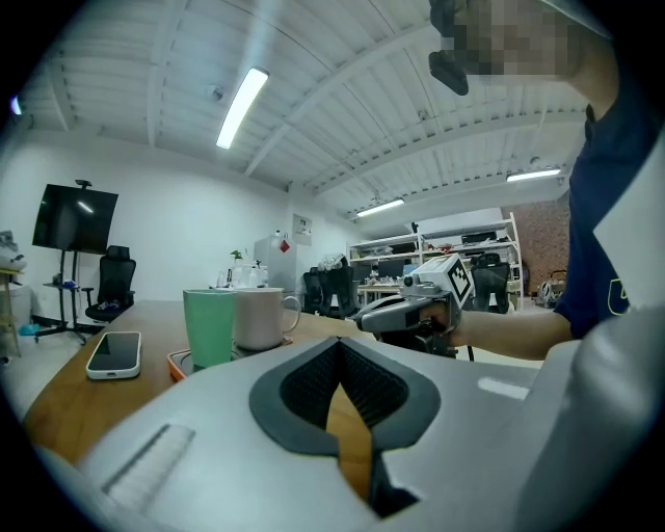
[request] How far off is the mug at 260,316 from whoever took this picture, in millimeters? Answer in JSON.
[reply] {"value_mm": 216}
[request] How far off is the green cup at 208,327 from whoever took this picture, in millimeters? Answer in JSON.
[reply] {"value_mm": 143}
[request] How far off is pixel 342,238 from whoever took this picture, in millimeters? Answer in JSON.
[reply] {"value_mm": 4277}
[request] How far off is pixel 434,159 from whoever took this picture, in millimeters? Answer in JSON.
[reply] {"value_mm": 2247}
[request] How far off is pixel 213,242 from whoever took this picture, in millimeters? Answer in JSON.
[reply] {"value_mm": 2114}
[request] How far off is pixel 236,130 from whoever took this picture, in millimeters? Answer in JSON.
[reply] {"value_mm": 1343}
